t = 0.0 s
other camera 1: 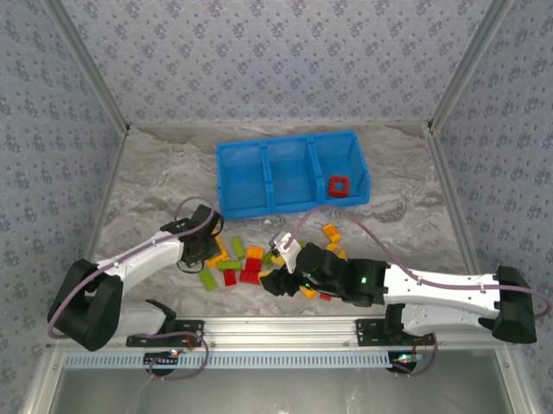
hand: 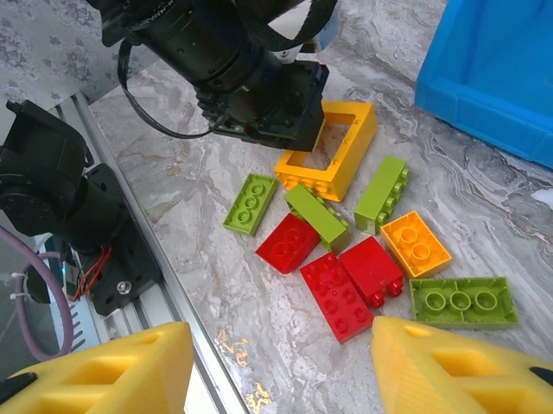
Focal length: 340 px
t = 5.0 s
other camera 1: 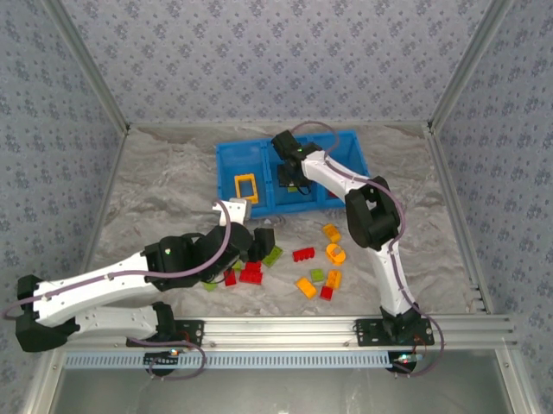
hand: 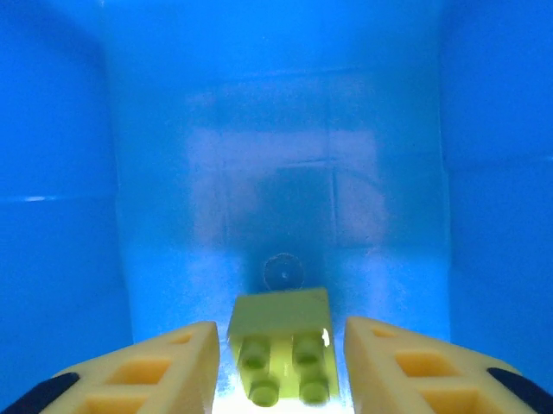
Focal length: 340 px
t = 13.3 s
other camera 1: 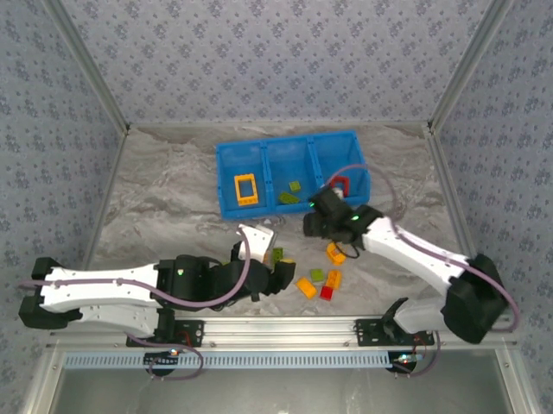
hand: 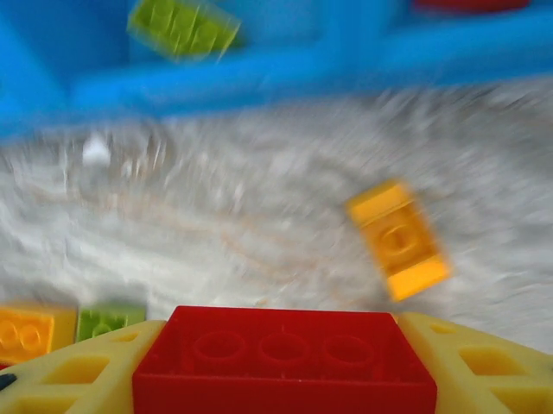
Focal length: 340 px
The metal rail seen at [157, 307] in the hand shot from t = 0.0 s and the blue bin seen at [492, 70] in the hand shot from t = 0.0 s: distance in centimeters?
41 cm
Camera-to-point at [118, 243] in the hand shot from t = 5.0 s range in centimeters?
13 cm
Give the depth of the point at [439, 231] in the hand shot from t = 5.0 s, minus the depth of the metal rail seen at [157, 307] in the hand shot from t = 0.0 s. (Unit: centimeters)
-19 cm
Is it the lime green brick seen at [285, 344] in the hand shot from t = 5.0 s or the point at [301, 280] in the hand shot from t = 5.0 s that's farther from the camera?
The point at [301, 280] in the hand shot from t = 5.0 s
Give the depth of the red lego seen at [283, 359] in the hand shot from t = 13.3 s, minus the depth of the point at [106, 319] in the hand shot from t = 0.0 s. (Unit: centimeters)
-25 cm
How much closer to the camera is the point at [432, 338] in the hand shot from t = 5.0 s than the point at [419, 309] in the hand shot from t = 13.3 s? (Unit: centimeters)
11 cm
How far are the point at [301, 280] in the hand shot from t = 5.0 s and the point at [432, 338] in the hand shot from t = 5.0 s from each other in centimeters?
6 cm
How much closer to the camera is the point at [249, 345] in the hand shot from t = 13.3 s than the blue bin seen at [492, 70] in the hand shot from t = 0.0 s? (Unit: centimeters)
27 cm
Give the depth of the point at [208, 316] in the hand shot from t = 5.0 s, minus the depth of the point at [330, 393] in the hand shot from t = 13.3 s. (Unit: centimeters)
7 cm
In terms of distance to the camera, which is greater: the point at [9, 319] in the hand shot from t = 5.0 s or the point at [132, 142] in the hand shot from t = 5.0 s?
The point at [132, 142] in the hand shot from t = 5.0 s
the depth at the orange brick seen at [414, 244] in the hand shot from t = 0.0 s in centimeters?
26 cm
